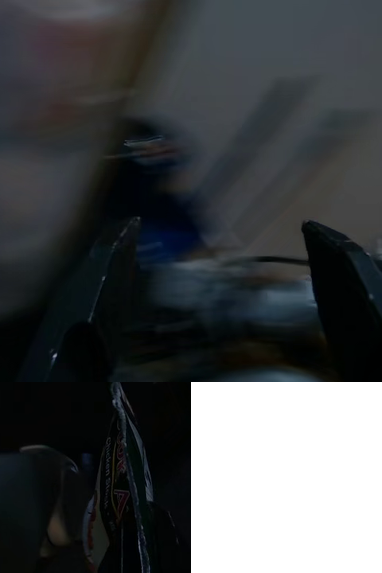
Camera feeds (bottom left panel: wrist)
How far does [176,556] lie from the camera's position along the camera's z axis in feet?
0.239

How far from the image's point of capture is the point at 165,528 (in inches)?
3.15

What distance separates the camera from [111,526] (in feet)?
0.409

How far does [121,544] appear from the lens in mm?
76
